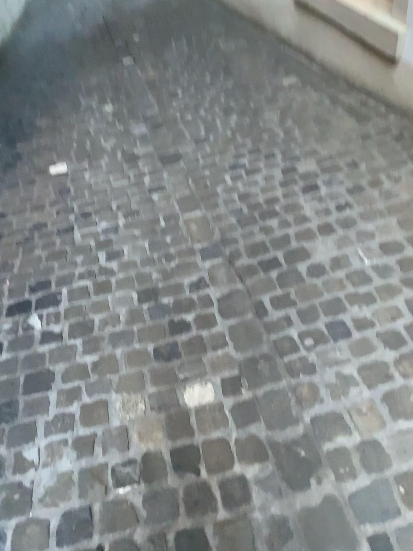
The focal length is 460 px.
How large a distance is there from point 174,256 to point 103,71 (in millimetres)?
3070

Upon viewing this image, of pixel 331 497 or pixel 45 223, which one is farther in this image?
pixel 45 223

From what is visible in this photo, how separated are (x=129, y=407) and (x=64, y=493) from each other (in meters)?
0.29

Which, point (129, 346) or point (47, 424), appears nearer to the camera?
point (47, 424)

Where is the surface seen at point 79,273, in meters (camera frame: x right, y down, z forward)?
(-0.54, 0.02, 1.97)

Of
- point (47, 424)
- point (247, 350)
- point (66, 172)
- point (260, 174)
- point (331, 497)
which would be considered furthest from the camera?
point (66, 172)

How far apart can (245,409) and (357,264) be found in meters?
0.72

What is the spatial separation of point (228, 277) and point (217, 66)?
2602 millimetres

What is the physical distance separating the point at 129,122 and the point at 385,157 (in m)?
1.80

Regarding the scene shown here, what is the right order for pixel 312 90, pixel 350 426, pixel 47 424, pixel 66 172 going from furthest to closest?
pixel 312 90 → pixel 66 172 → pixel 47 424 → pixel 350 426

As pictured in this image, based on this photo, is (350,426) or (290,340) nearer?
(350,426)

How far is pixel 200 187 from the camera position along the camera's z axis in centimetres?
237

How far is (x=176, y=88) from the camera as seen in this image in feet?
11.7

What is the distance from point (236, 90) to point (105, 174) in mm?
1247

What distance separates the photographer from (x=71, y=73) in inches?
174

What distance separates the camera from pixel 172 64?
4.07m

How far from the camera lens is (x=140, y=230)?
2.16 meters

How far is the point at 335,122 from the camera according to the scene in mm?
2600

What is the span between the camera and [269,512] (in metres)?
1.16

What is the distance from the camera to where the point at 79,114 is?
11.5ft

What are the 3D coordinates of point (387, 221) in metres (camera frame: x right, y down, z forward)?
(0.74, -0.19, 1.86)

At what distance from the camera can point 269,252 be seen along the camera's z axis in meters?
1.88

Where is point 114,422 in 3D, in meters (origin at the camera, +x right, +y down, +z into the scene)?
(-0.28, 0.46, 1.38)
